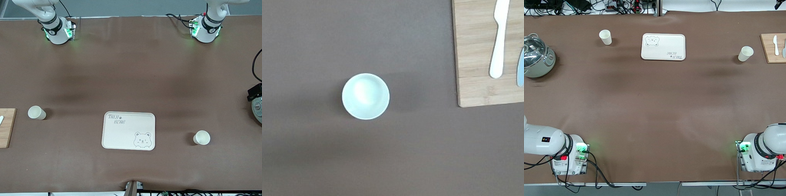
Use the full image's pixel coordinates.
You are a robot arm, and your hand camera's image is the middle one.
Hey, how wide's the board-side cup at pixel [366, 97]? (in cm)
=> 7.9cm
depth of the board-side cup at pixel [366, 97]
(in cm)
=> 54.3cm
